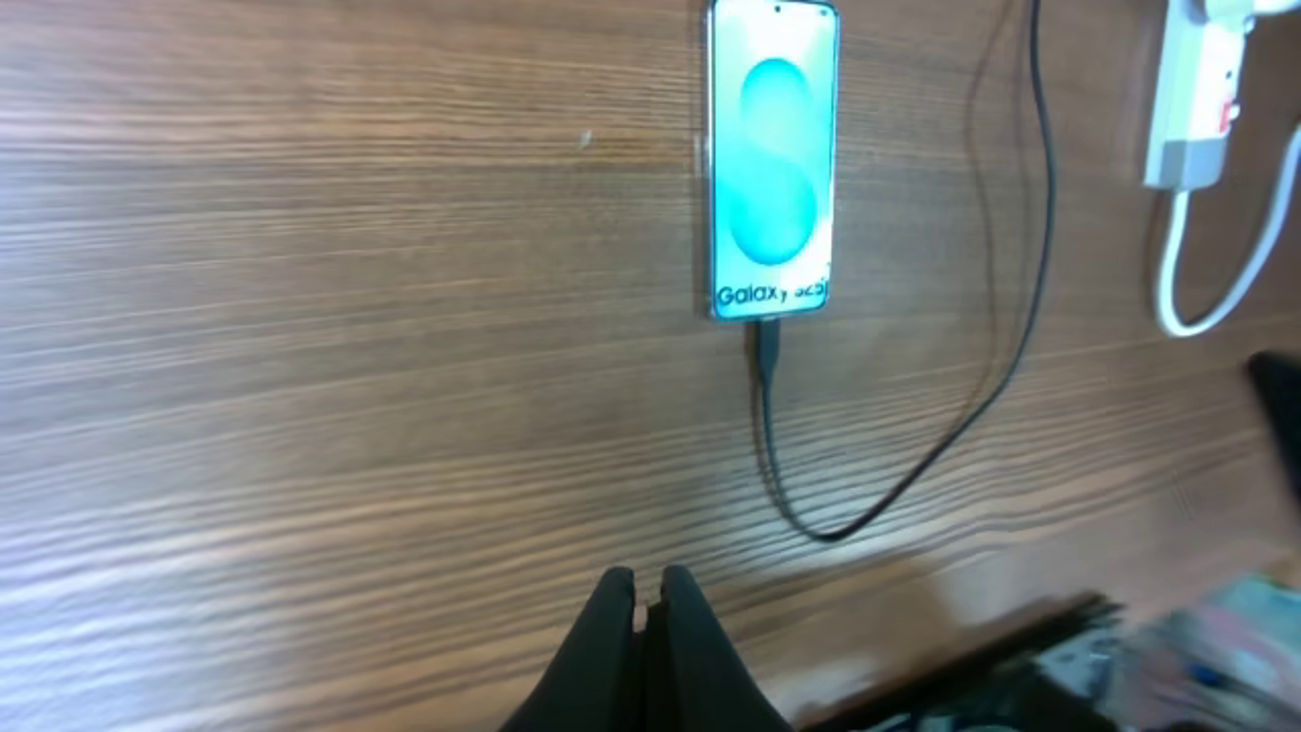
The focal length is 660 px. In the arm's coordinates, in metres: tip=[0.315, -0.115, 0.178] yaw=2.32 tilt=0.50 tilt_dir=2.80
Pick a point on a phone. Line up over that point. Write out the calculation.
Phone: pixel (769, 39)
Where the gripper would land: (436, 347)
Offset right in the picture: about 0.150 m
Offset up in the picture: about 0.131 m
Picture right, in the arm's axes = (cos(yaw), sin(yaw)) = (cos(2.32), sin(2.32)) = (-0.681, 0.732)
Picture up, in the arm's axes = (-sin(yaw), cos(yaw)) = (-0.732, -0.681)
Move = offset right * picture right + offset up * picture up = 0.150 * (-0.681, 0.732) + 0.131 * (-0.732, -0.681) = (-0.198, 0.021) m
Target = tip + move = (0.315, -0.115) + (-0.198, 0.021) = (0.117, -0.094) m
Distance to move = sqrt((-0.198)^2 + 0.021^2) = 0.199 m
Lined up already (within 0.02 m)? 0.199 >= 0.02, so no
